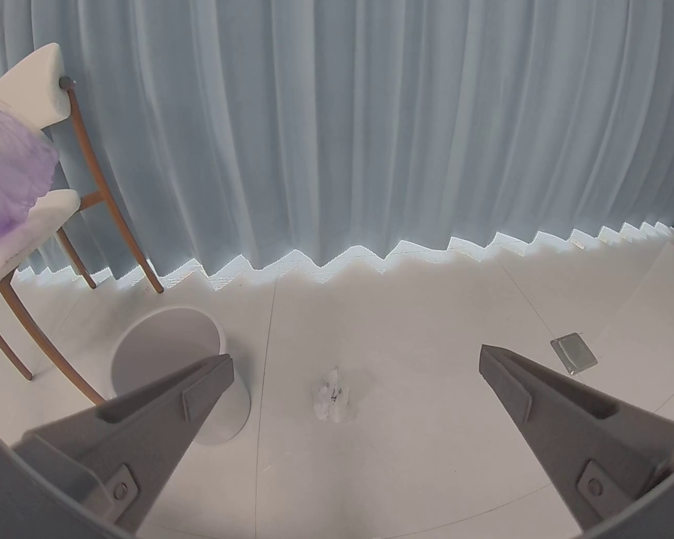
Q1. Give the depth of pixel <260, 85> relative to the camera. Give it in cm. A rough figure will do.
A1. Roughly 57 cm.

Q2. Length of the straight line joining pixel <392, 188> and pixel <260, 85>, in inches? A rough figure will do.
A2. Roughly 18 in.

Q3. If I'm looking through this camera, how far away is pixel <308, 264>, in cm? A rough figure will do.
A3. Roughly 94 cm.

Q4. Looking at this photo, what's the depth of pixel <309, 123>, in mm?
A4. Roughly 587 mm.

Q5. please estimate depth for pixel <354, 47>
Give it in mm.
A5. Roughly 511 mm.

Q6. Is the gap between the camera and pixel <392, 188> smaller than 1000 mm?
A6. Yes.

